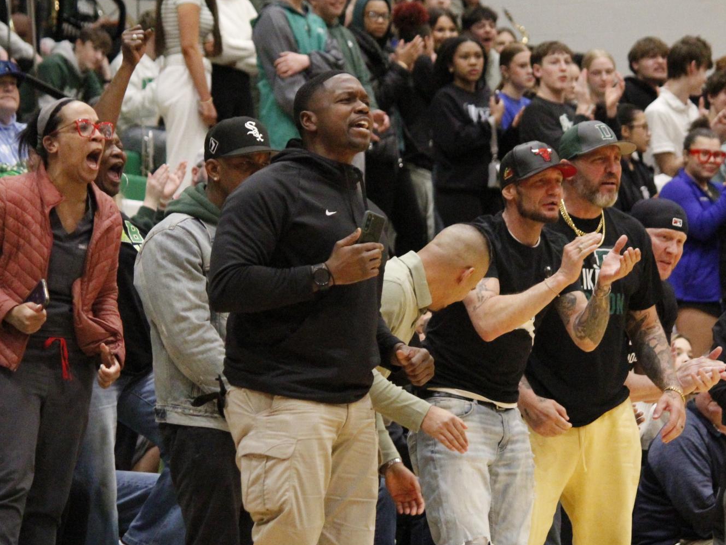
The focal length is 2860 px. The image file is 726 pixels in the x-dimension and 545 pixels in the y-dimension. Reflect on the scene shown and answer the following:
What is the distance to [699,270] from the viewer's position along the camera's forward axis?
14.8m

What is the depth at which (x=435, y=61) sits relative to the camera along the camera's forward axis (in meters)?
16.7

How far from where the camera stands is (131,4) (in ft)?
89.8

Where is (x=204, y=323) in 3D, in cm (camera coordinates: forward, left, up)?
(890, 49, -16)

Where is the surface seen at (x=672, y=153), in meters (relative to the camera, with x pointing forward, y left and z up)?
(17.47, -1.89, 0.73)

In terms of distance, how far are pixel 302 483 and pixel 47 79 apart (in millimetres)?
12238

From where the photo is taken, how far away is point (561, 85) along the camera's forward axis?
1626 cm

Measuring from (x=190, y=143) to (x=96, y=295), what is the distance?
16.9 feet

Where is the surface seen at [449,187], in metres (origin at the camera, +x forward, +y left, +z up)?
(16.43, -0.50, 0.49)

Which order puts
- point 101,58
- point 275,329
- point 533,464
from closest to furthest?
point 275,329 → point 533,464 → point 101,58

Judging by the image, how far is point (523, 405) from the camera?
9.45 metres

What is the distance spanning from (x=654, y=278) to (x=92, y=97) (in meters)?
10.1

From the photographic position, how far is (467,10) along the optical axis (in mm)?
20560

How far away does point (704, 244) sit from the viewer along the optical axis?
1494cm

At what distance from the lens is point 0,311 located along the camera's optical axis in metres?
8.93

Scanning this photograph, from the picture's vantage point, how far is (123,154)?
1109 cm

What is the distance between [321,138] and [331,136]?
47 millimetres

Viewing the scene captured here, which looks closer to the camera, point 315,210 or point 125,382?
point 315,210

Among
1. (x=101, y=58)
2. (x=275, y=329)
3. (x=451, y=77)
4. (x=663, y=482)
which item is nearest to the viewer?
(x=275, y=329)

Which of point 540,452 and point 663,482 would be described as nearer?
point 540,452

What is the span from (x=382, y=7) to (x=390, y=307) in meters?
8.74

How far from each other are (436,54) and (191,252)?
834cm

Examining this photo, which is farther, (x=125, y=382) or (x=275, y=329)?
(x=125, y=382)
